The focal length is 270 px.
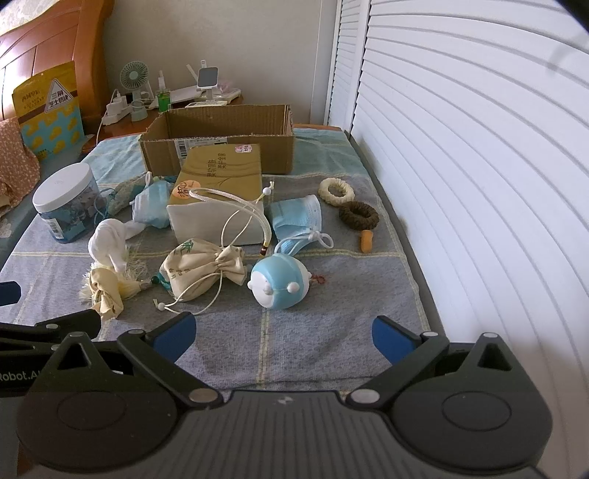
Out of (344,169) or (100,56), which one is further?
(100,56)

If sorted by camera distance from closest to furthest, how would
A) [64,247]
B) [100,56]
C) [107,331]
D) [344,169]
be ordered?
[107,331]
[64,247]
[344,169]
[100,56]

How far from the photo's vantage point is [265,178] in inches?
15.04

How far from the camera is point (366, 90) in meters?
0.437

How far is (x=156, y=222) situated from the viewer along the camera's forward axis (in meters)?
0.286

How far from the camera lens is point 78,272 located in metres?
0.256

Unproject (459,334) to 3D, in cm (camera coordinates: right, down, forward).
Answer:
(16.2, 7.5, 20.8)

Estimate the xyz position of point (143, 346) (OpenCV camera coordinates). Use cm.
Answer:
(-4.5, 3.0, 7.5)

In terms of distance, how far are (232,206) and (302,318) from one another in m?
0.120

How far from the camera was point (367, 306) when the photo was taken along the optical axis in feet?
0.797

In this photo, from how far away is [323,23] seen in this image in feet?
2.370

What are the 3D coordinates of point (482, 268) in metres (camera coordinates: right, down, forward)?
(0.164, 0.013, 0.186)

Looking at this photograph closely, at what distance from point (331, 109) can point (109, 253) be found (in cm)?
92.8

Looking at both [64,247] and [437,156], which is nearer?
[437,156]

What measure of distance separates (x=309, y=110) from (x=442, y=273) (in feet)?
3.179

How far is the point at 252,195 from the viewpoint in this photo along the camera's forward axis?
10.09 inches

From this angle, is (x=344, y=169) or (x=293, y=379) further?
(x=344, y=169)

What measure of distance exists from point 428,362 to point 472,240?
185 millimetres

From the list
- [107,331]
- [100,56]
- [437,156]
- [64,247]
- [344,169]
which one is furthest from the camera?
[100,56]

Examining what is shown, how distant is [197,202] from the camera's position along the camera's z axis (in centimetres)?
24.8

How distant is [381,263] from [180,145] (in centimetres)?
30.1

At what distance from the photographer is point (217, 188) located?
0.260 meters

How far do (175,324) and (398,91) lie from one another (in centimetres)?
39.2
